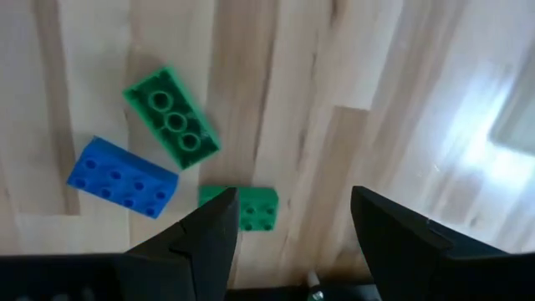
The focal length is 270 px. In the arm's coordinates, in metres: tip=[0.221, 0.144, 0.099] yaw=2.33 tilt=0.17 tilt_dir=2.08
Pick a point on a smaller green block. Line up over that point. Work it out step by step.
Smaller green block: pixel (249, 208)
Spot straight below the gripper: (263, 119)
Offset right in the picture ≈ -0.014 m
Offset up in the picture ≈ -0.069 m
Picture right, in the arm's axes = (cos(yaw), sin(yaw)) = (cos(2.33), sin(2.33)) = (-0.688, 0.725)
Picture up, in the arm's axes = (-sin(yaw), cos(yaw)) = (-0.725, -0.688)
Move = offset right × picture right + offset up × picture up = -0.014 × (-0.688, 0.725) + (-0.069) × (-0.725, -0.688) = (0.060, 0.037) m
Goal = tip + move = (0.221, 0.144) + (0.060, 0.037) = (0.281, 0.181) m
Length of the move = √(0.060² + 0.037²) = 0.070 m
Lined up before moving (within 0.02 m)? 0.070 ≥ 0.02, so no
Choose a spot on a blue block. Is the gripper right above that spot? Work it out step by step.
Blue block: pixel (123, 177)
Spot straight below the gripper: (263, 119)
Offset right in the picture ≈ -0.101 m
Offset up in the picture ≈ -0.030 m
Picture right, in the arm's axes = (cos(yaw), sin(yaw)) = (cos(2.33), sin(2.33)) = (-0.688, 0.725)
Picture up, in the arm's axes = (-sin(yaw), cos(yaw)) = (-0.725, -0.688)
Move = offset right × picture right + offset up × picture up = -0.101 × (-0.688, 0.725) + (-0.030) × (-0.725, -0.688) = (0.091, -0.053) m
Goal = tip + move = (0.221, 0.144) + (0.091, -0.053) = (0.312, 0.091) m
Length of the move = √(0.091² + (-0.053)²) = 0.105 m
Lined up (within 0.02 m)? 0.105 ≥ 0.02, so no
